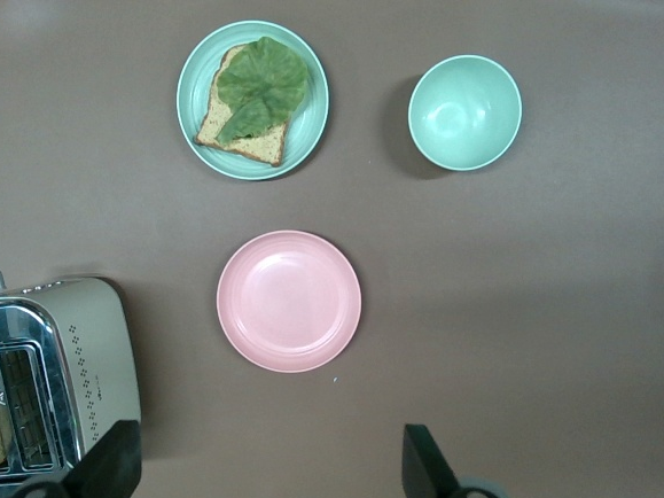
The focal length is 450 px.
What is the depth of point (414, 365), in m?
0.638
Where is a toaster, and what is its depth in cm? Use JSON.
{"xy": [51, 343], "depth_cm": 47.6}
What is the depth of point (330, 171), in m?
0.606
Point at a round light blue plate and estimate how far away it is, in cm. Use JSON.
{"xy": [305, 129], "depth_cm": 58.9}
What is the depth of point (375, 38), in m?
0.579
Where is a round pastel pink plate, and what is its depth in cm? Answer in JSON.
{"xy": [288, 287], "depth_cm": 62.8}
